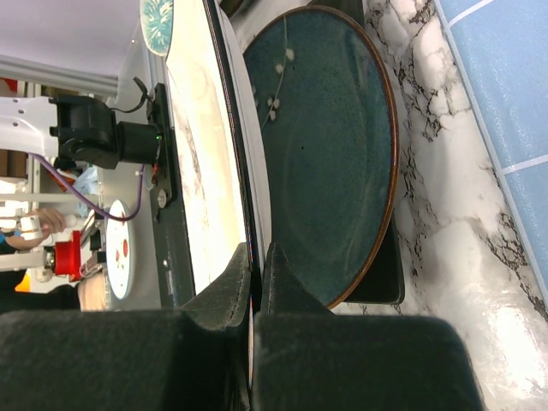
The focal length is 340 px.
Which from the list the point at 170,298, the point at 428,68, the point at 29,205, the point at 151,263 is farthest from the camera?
the point at 29,205

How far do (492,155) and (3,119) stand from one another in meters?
0.486

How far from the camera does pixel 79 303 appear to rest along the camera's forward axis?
45.17 inches

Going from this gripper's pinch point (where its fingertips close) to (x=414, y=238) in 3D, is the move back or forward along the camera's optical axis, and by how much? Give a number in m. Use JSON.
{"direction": "forward", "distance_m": 0.050}

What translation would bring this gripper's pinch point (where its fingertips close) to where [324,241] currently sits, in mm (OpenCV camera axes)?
(37, 2, 67)

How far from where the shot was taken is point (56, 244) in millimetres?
1066

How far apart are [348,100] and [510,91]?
8.1 cm

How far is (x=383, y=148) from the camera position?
166 mm

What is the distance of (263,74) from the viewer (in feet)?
0.875

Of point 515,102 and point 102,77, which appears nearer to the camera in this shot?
point 515,102

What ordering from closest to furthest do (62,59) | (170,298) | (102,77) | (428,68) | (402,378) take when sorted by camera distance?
(402,378) < (428,68) < (170,298) < (62,59) < (102,77)

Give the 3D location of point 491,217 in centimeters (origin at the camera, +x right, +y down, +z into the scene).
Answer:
(10.8, 0.5, 16.7)

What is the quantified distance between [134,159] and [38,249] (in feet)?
2.609

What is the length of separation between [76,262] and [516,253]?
118.6 cm

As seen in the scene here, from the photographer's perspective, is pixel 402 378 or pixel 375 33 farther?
pixel 375 33

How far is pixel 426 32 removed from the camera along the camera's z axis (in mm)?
193

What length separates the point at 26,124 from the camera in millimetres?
401

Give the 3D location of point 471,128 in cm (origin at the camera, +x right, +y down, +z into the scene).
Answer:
(10.2, -4.2, 17.4)

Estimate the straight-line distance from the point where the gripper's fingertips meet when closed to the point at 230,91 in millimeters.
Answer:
71

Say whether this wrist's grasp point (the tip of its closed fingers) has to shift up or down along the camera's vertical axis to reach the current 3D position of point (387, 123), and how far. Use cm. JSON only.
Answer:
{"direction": "up", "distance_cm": 6.0}

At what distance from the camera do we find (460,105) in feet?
0.587

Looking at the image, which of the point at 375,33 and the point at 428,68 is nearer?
the point at 428,68

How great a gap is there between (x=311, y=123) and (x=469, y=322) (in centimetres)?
15.3

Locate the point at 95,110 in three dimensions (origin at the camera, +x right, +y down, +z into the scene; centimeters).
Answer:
(-24.2, -12.9, 44.5)

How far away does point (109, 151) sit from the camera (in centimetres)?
46.0

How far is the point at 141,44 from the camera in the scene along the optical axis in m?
0.633
